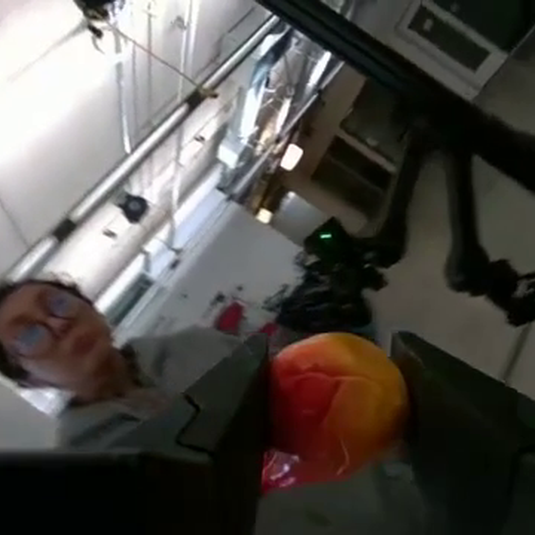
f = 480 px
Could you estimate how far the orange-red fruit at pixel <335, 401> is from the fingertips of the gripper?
about 2.6 cm

